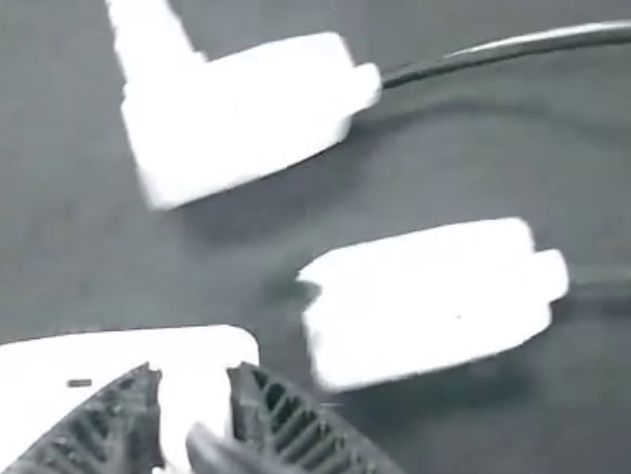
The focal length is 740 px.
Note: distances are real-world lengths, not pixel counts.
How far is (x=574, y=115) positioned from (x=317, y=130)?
7.2cm

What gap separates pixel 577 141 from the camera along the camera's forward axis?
0.675ft

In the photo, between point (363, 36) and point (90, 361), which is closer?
point (90, 361)

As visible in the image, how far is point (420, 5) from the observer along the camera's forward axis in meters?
0.217

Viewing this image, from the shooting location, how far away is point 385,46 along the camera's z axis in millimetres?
213

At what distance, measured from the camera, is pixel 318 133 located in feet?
0.608

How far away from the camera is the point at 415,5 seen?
21.7cm

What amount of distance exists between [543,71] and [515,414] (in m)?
0.093

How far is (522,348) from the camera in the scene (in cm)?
18.9

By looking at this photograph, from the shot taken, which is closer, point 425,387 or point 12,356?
point 12,356

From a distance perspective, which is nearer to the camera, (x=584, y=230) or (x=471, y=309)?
(x=471, y=309)

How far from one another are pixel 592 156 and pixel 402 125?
0.163ft

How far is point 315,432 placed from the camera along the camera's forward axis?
111 millimetres

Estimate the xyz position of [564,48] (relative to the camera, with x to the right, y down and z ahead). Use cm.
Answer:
(6.7, -5.0, 21.3)

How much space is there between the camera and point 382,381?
0.608 feet

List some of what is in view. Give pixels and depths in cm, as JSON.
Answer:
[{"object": "angled plug", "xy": [230, 102], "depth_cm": 17.6}, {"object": "white socket", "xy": [49, 399], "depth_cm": 14.0}, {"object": "stubby plug", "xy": [425, 300], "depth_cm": 16.5}]

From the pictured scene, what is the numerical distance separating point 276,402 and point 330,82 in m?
0.090

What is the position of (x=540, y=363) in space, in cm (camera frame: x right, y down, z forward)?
(5.5, 3.1, 18.8)
